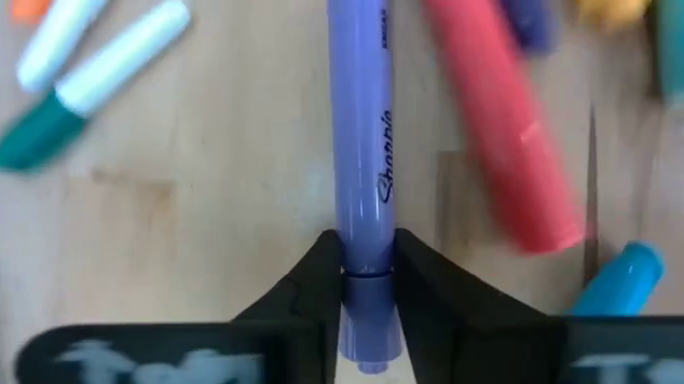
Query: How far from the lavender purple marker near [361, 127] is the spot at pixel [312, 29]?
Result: 4.1 cm
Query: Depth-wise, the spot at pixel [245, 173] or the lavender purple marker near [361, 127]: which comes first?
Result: the lavender purple marker near [361, 127]
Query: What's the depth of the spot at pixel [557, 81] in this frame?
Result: 10.0 cm
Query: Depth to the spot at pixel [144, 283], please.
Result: 12.0 cm
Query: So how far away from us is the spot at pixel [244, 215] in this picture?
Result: 11.4 cm
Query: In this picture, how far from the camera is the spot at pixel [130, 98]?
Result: 11.9 cm
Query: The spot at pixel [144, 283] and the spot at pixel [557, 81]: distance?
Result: 14.6 cm
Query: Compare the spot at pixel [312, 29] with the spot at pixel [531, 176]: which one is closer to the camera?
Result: the spot at pixel [531, 176]
